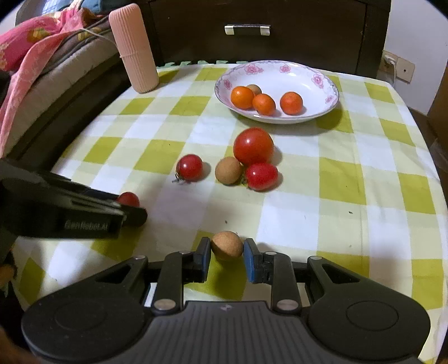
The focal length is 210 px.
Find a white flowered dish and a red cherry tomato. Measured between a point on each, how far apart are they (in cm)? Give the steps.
White flowered dish: at (322, 84), depth: about 27.7 cm
Red cherry tomato: at (262, 175), depth: about 20.2 cm
Gap across the image: about 20.1 cm
Depth gap = 27.7 - 20.2 = 7.5 cm
Straight-line distance = sqrt(gap across the image^2 + depth gap^2) = sqrt(20.1^2 + 7.5^2) = 21.5 cm
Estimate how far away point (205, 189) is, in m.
0.225
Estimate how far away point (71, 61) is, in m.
0.256
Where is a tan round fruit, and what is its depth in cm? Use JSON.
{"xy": [226, 245], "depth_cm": 13.9}
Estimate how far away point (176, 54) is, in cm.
41.9
